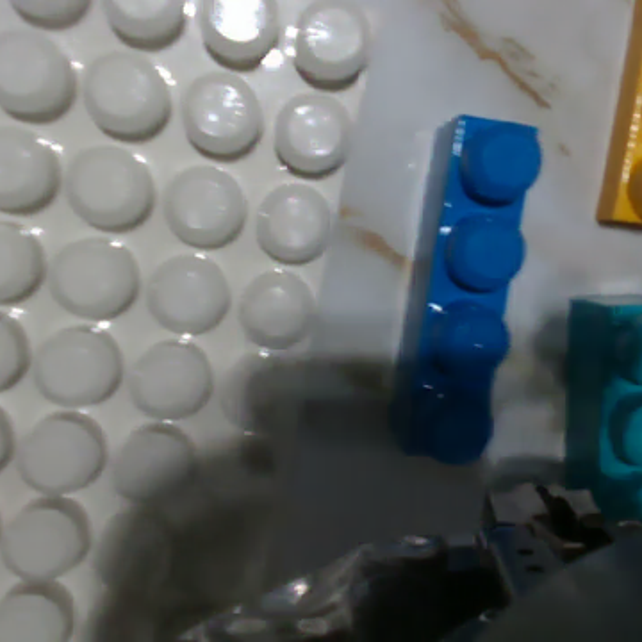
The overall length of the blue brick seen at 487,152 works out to 11.9 centimeters.
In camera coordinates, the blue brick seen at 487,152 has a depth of 27.2 centimeters.
